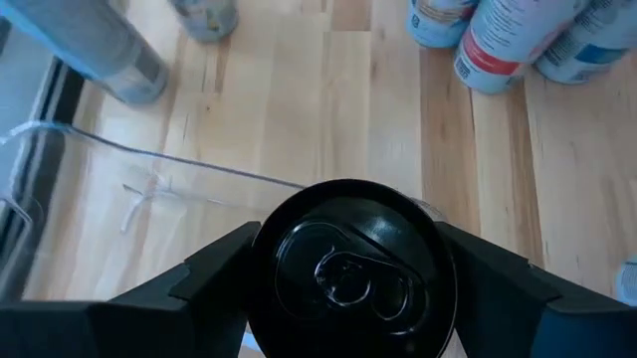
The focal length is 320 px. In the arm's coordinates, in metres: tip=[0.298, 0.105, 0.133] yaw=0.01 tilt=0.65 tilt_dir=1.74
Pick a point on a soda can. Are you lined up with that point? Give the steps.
Soda can: pixel (347, 268)
Where the gripper would land if lowered vertically: (350, 237)
Offset right in the image: about 0.000 m
Offset up in the image: about -0.011 m
Image right, in the arm's axes = (cos(yaw), sin(yaw)) = (cos(0.01), sin(0.01)) = (1.000, 0.010)
Image up, in the arm's axes = (-sin(yaw), cos(yaw)) = (-0.010, 1.000)
Move = offset right * image right + offset up * image up = 0.000 * (1.000, 0.010) + (-0.011) * (-0.010, 1.000) = (0.000, -0.011) m
Target = tip + move = (0.298, 0.105) + (0.000, -0.011) = (0.298, 0.094) m
Length of the move = sqrt(0.000^2 + (-0.011)^2) = 0.011 m
Lined up (within 0.02 m)? 0.011 < 0.02, so yes
